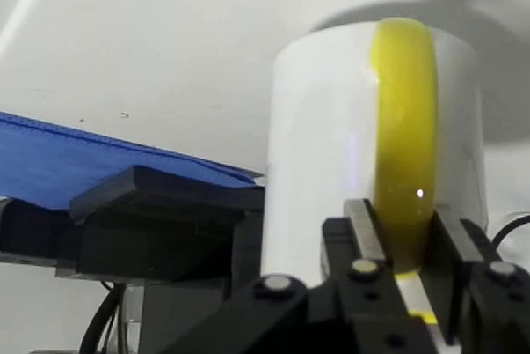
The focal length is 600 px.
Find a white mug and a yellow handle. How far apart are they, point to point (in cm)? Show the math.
White mug: at (325, 138), depth ≈ 18.8 cm
Yellow handle: at (403, 55), depth ≈ 16.7 cm
Gap across the image ≈ 3.0 cm
Depth gap = 18.8 − 16.7 = 2.1 cm
Total distance = √(gap across the image² + depth gap²) = √(3.0² + 2.1²) = 3.7 cm
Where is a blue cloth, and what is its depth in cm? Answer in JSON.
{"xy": [28, 160], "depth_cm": 45.4}
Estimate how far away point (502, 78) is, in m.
0.285
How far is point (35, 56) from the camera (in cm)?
28.5
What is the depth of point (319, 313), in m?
0.120
